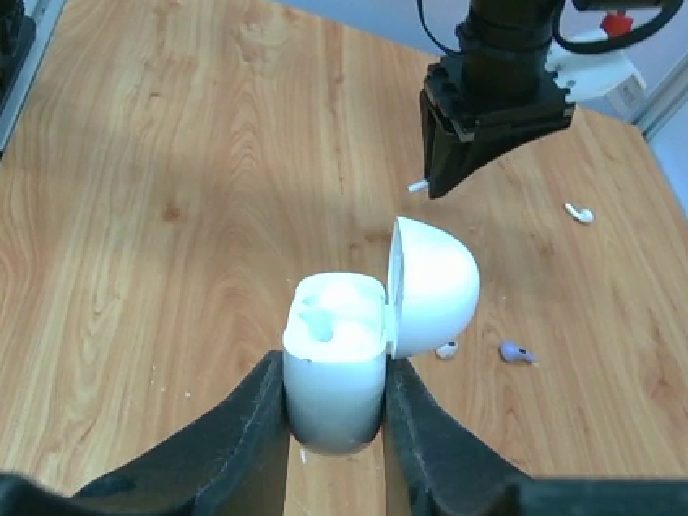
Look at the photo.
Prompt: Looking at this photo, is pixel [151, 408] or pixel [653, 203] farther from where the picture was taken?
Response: pixel [653, 203]

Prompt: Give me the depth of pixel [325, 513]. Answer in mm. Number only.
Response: 360

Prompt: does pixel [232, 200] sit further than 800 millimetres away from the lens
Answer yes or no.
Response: no

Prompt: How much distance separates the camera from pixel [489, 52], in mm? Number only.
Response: 419

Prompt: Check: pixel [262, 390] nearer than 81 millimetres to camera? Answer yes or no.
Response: no

